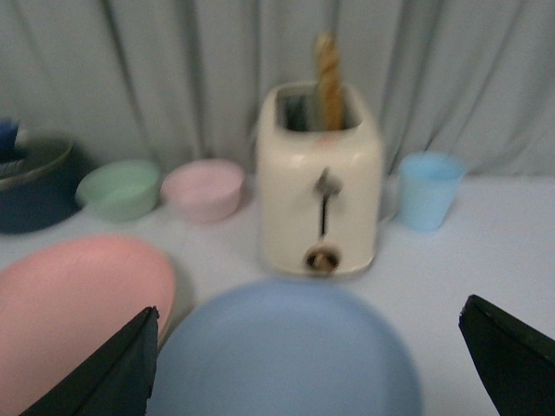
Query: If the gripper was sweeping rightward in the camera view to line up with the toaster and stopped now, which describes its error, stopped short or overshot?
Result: stopped short
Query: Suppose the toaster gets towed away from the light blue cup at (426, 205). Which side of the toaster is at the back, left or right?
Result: right
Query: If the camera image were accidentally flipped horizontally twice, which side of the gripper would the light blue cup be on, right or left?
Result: right
